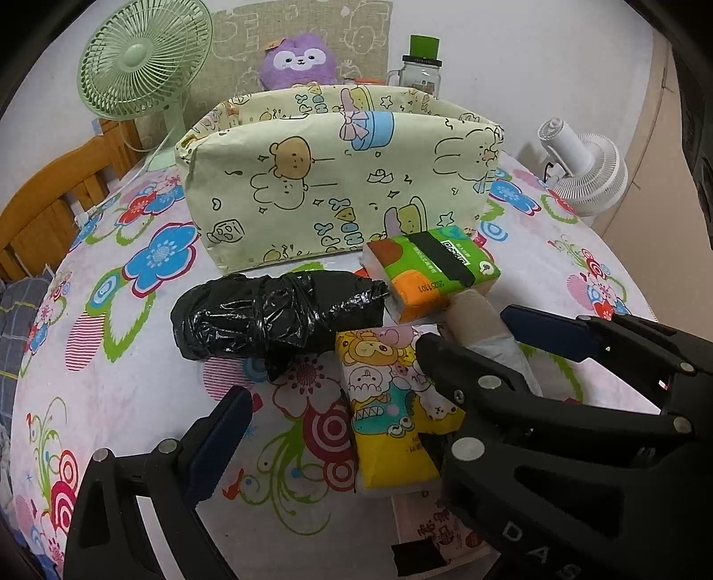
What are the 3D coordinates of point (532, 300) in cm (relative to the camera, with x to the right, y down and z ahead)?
(12.8, -0.9, 17.4)

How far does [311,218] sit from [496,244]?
15.4 centimetres

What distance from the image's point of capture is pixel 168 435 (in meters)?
0.110

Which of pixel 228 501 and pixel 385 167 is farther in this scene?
pixel 385 167

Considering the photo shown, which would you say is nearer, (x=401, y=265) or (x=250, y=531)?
(x=250, y=531)

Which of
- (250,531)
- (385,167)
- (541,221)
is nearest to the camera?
(250,531)

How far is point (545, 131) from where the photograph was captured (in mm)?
465

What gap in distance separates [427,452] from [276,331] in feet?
0.282

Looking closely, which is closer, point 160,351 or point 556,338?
point 556,338

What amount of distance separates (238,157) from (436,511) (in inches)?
7.16

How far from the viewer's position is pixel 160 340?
143 mm

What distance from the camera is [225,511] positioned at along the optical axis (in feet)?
0.302

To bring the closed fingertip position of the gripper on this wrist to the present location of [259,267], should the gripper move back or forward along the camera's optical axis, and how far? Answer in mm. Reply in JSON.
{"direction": "forward", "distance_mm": 49}

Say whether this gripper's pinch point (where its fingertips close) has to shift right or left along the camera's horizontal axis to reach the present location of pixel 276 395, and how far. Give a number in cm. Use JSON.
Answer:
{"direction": "left", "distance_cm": 4.2}

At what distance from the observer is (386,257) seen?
0.153m

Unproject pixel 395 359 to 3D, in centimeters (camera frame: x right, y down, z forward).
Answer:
(1.5, 2.0, 11.4)

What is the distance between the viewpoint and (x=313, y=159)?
0.119m

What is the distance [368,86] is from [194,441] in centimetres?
30.2

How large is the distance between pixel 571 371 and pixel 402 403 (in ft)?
0.433

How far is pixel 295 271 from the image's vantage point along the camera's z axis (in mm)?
179

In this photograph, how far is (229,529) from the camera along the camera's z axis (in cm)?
8.7

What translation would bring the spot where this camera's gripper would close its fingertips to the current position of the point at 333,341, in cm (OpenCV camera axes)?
(-1.3, -2.0, 0.4)

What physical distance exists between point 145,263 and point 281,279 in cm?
15.8

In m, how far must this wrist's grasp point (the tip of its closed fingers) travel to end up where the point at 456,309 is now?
0.062

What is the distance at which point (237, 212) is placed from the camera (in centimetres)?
13.4

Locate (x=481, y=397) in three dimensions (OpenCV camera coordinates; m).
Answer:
(0.032, 0.022, 0.065)

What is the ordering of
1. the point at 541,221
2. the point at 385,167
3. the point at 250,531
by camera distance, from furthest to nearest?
the point at 541,221 > the point at 385,167 > the point at 250,531
